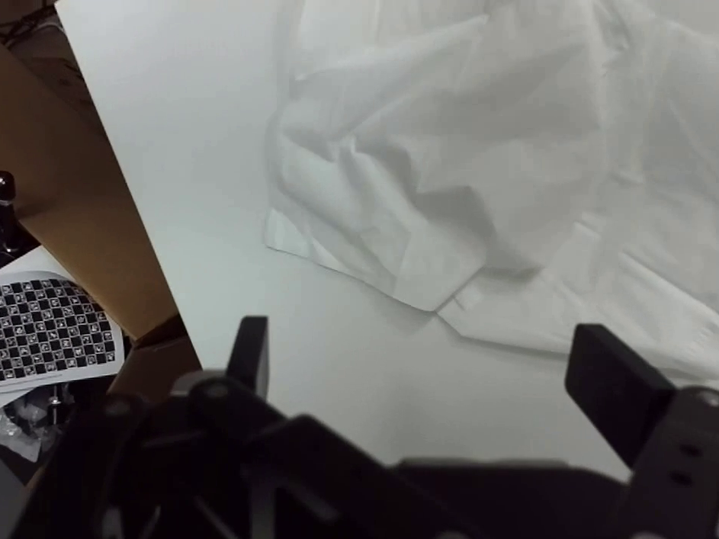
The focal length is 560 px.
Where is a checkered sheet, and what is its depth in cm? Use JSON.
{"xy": [32, 328], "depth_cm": 98.5}
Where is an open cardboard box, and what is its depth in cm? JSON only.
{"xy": [55, 175], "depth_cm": 101.4}
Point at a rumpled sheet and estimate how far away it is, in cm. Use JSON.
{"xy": [511, 152], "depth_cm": 32.3}
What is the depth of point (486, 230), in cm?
34.2
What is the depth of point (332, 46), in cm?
36.2
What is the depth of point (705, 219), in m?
0.288
